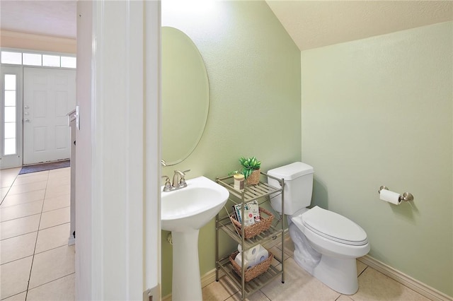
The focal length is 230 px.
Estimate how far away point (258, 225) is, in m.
1.658
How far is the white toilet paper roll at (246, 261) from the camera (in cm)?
170.5
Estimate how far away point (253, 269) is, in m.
1.718
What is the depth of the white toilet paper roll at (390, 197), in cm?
173.5
